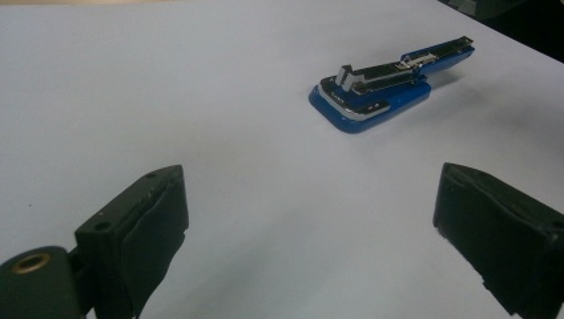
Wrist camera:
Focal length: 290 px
Input: Estimate how far from the lens the stapler at 382,89 is. (Unit: centimeters) No need to be exact.
Output: 26
Input: How much farther into the scene does the spot at 354,114 lie than the spot at 315,226, in centimeters? No need to be exact.
Output: 6
Input: How big is the depth gap between the spot at 314,250 and the spot at 101,285, in centimeters? No need to be exact.
Output: 10
Input: The spot at 91,125 vs the spot at 475,234, which is nearer the lens?
Output: spot at 475,234
Input: what is distance of the spot at 405,93 to the camera
(Unit: centimeters) No need to be exact.
Output: 27
Input: Compute the norm of the vector from the spot at 405,93 to the stapler at 382,89. (Unit: centimeters) No need to be exact.
Output: 3
